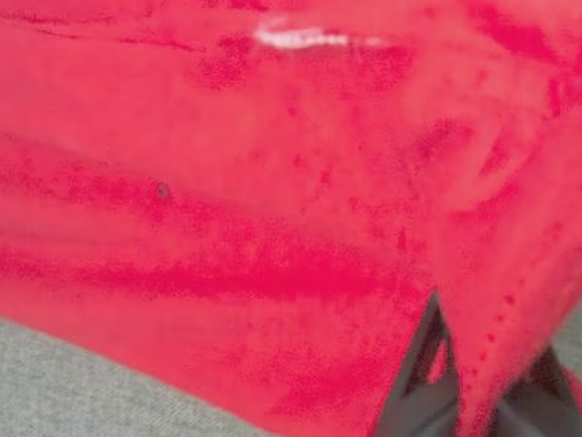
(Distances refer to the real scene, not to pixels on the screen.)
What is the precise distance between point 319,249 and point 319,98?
1.28 inches

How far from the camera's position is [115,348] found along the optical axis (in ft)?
0.563

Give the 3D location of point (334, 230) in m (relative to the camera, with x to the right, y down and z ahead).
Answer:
(0.009, 0.003, 0.139)

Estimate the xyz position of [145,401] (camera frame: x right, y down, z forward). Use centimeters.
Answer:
(-3.4, 4.4, 16.7)

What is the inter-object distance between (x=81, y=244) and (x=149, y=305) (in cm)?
2.3

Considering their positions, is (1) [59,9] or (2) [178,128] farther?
(1) [59,9]

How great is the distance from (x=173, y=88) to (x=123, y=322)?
0.058 metres

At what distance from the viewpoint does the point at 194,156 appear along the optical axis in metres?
0.153

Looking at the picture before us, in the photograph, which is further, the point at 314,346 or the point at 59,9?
the point at 59,9

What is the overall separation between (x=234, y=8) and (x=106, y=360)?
90 mm

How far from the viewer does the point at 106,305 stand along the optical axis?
0.566ft

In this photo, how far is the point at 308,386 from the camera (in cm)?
14.5

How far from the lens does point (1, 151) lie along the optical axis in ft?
0.597

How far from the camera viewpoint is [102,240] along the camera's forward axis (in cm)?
17.1

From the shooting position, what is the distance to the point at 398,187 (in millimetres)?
130

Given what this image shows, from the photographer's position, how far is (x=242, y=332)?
155 millimetres

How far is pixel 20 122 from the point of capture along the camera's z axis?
0.175m

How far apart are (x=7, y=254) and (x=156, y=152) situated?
57 mm

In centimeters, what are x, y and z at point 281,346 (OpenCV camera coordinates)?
(-0.2, 2.9, 15.0)

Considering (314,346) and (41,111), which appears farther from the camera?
(41,111)

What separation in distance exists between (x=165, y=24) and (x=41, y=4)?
42 mm
